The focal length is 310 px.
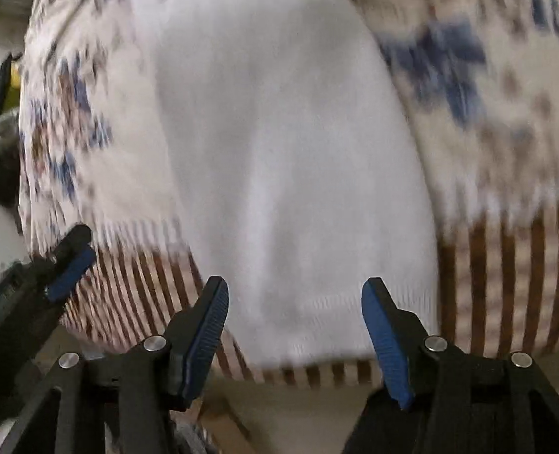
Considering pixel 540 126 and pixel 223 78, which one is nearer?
pixel 540 126

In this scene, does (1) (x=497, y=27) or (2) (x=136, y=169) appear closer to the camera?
(1) (x=497, y=27)

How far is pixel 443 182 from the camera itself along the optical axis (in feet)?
0.533

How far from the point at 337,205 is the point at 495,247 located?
107 mm

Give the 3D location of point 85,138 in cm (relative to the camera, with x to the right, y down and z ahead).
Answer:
(-25.7, -11.1, 33.1)

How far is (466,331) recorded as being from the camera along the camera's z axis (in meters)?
0.167

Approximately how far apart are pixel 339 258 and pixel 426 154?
0.285ft

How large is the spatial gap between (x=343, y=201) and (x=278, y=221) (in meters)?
0.048

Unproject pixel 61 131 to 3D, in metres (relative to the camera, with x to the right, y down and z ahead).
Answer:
(-0.341, -0.140, 0.369)

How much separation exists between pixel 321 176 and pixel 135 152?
198 mm

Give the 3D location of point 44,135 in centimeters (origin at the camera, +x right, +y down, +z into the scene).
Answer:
(-42.5, -15.4, 41.0)

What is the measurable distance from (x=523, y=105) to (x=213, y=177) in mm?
231

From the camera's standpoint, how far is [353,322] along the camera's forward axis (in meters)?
0.198

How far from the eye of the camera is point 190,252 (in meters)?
0.264

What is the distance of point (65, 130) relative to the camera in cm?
36.2

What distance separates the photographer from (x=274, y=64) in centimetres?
20.3

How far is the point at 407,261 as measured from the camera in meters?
0.177

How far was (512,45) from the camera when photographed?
0.127 m

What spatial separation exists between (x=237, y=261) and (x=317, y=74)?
0.150 meters

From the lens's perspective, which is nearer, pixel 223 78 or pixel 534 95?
pixel 534 95

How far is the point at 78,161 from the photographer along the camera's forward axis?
1.131ft
